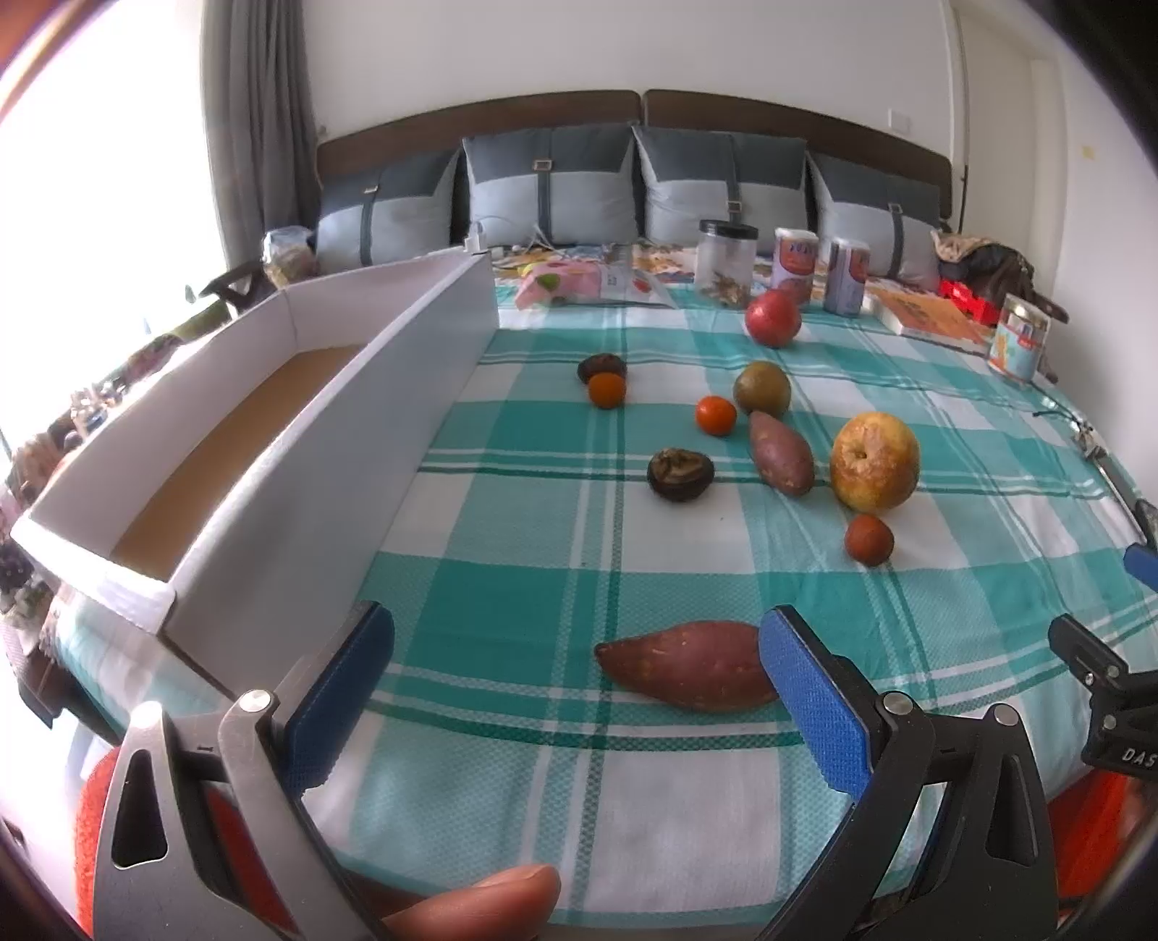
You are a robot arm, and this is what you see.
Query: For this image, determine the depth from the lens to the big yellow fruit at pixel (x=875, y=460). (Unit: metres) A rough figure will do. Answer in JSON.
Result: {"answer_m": 0.23}
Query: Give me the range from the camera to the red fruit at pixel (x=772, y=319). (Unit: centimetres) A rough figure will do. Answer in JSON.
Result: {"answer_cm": 43}
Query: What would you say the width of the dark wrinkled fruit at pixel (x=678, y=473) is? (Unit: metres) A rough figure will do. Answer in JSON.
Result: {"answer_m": 0.04}
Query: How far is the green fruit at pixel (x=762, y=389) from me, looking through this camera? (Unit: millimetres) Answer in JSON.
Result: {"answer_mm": 322}
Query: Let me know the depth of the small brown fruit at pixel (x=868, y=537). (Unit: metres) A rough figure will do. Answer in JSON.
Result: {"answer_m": 0.21}
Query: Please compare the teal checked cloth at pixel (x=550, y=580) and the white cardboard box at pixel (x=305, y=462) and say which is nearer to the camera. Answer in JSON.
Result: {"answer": "white cardboard box"}
